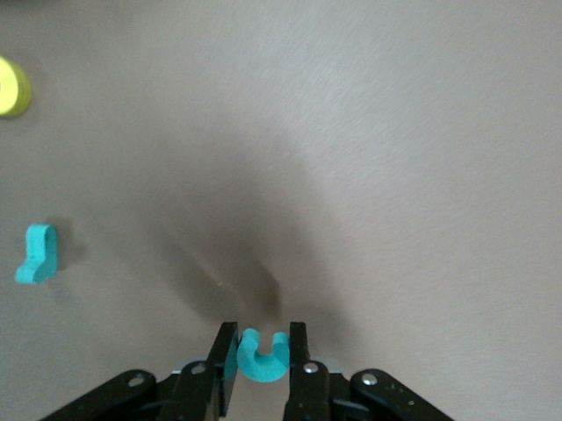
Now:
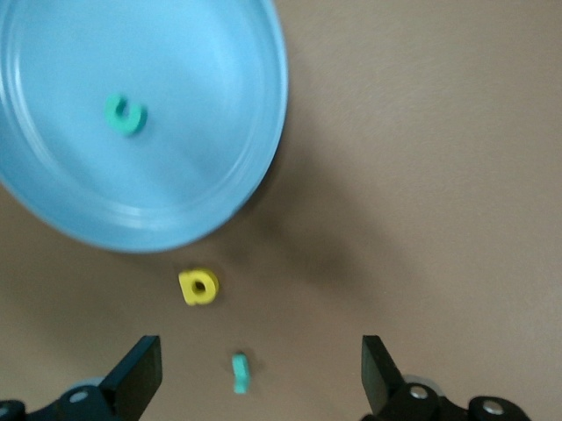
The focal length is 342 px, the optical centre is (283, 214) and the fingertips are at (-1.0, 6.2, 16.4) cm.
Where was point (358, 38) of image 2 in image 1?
out of view
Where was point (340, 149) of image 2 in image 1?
out of view
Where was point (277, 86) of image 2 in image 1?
out of view
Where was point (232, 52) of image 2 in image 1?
out of view
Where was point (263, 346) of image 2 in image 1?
[92, 220]
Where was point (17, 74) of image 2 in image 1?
out of view
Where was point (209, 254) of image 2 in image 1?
[20, 36]
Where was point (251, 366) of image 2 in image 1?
[60, 248]
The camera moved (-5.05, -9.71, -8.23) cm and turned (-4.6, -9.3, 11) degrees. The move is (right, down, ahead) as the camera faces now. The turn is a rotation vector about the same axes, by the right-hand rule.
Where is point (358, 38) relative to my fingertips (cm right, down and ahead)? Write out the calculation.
In image 1: out of view, so can't triangulate
Estimated depth: about 19.6 cm
Right of the camera = (x - centre x) * depth / focal length = (358 - 283) * 19.6 / 342 = 4.3 cm
Down from the camera = (y - centre y) * depth / focal length = (38 - 214) * 19.6 / 342 = -10.1 cm
From the fingertips = (right, down, depth) - fingertips = (4.3, -10.1, 19.6) - (-1.0, 6.2, 16.4) = (5.3, -16.3, 3.2) cm
Between the fingers? no
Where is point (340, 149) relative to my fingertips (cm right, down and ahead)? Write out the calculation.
In image 1: out of view, so can't triangulate
Estimated depth: about 21.3 cm
Right of the camera = (x - centre x) * depth / focal length = (340 - 283) * 21.3 / 342 = 3.6 cm
Down from the camera = (y - centre y) * depth / focal length = (149 - 214) * 21.3 / 342 = -4.0 cm
From the fingertips = (right, down, depth) - fingertips = (3.6, -4.0, 21.3) - (-1.0, 6.2, 16.4) = (4.6, -10.2, 4.9) cm
Between the fingers? no
